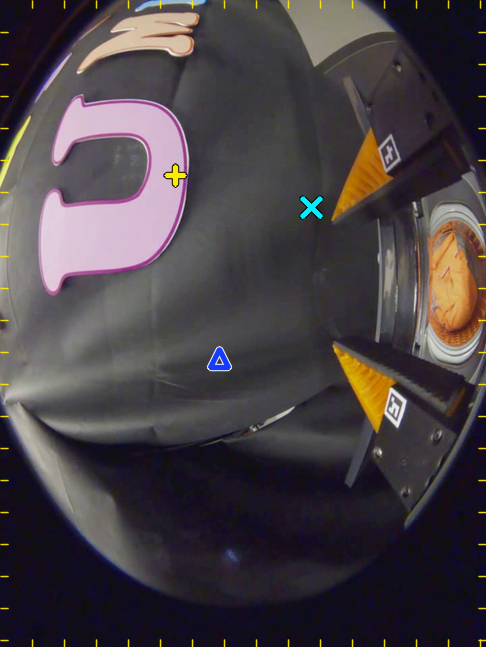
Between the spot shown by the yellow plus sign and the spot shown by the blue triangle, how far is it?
0.279 metres

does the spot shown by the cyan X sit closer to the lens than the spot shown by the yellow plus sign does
nope

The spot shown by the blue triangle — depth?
0.328 metres

